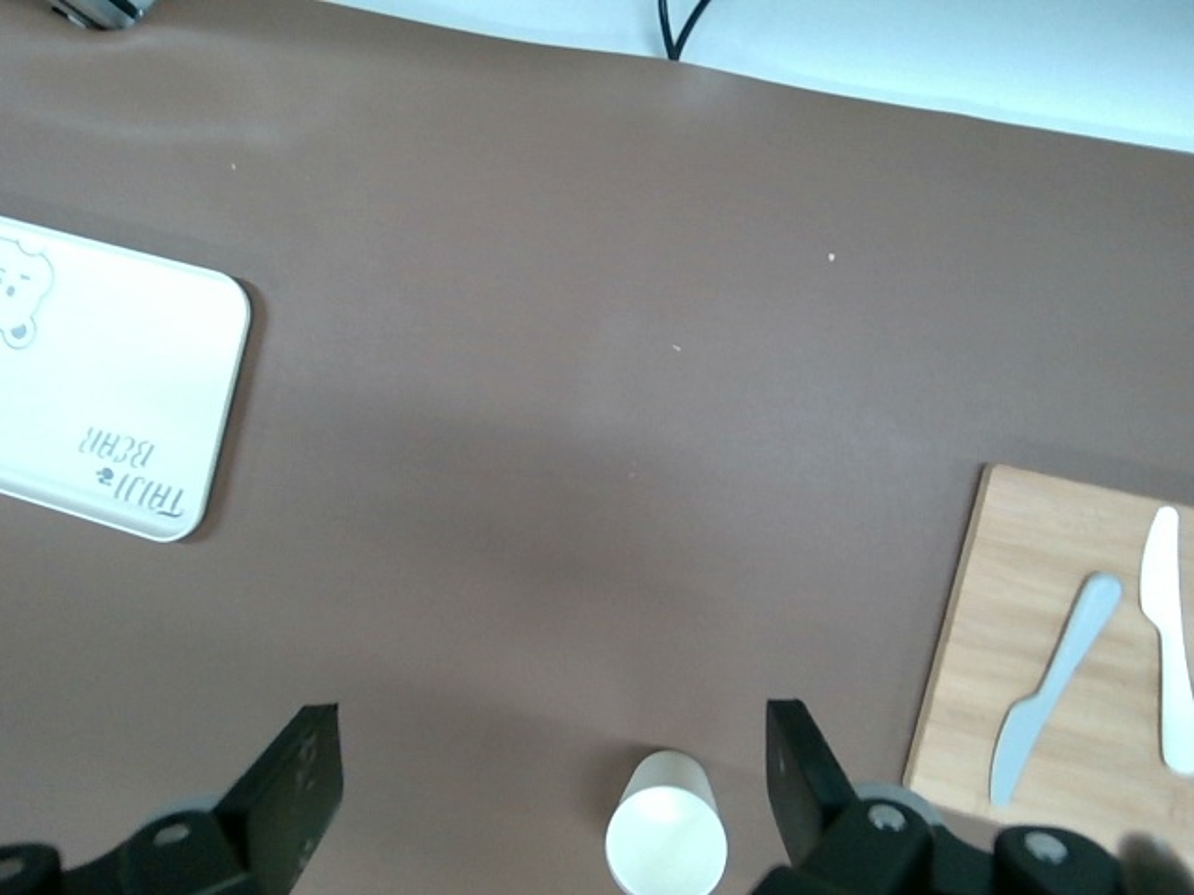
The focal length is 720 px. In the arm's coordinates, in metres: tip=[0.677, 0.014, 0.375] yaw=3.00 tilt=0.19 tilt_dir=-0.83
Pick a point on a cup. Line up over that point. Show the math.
Cup: at (665, 838)
Spot straight below the gripper: (657, 533)
Error right in the image ≈ 0.007 m
Error up in the image ≈ -0.190 m
Image right, in the arm's axes = (cos(yaw), sin(yaw)) = (cos(3.00), sin(3.00)) = (-0.990, 0.141)
Image up, in the arm's axes = (-sin(yaw), cos(yaw)) = (-0.141, -0.990)
Move = error right × image right + error up × image up = 0.007 × (-0.990, 0.141) + (-0.190) × (-0.141, -0.990) = (0.020, 0.189) m
Target = tip + move = (0.677, 0.014) + (0.020, 0.189) = (0.697, 0.203) m
Distance to move = √(0.020² + 0.189²) = 0.190 m
Lined up to begin with (within 0.02 m)? 0.190 ≥ 0.02, so no
